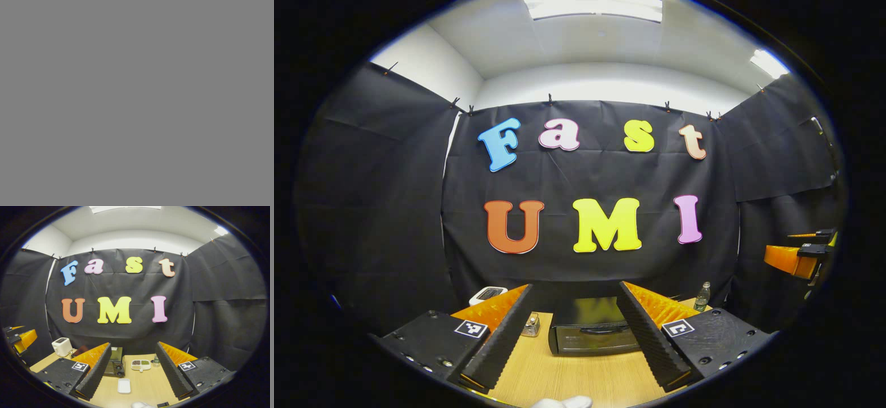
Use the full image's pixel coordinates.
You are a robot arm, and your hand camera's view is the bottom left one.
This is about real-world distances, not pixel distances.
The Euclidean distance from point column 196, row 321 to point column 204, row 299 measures 29.4 cm.
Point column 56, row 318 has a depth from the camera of 75.0 cm.
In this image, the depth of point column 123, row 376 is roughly 43.0 cm.
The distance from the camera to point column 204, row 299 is 71.3 cm.
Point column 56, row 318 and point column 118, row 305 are 78.8 cm apart.
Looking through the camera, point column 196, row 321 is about 84.9 cm away.
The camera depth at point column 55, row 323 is 74.7 cm.
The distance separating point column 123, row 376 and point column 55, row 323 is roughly 97.9 cm.
